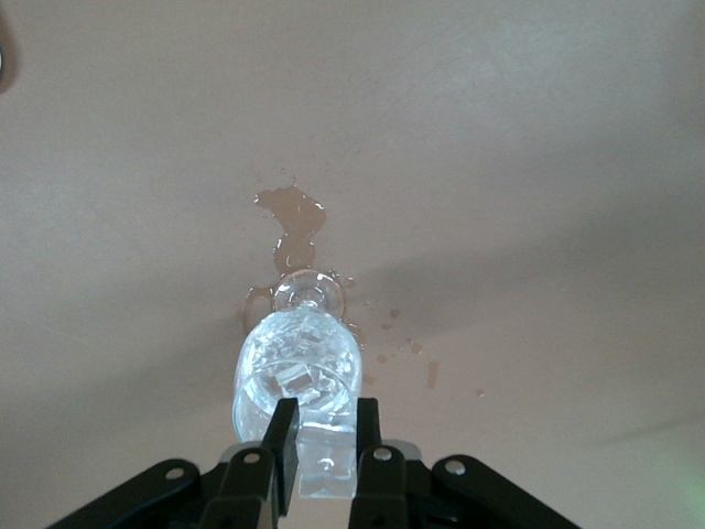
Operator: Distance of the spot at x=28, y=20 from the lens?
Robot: 35 centimetres
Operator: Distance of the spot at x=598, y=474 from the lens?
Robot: 47 centimetres
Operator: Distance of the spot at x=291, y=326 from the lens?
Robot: 27 centimetres
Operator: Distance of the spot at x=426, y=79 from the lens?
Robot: 37 centimetres
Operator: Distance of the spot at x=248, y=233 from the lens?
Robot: 39 centimetres
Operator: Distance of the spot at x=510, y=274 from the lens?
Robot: 42 centimetres
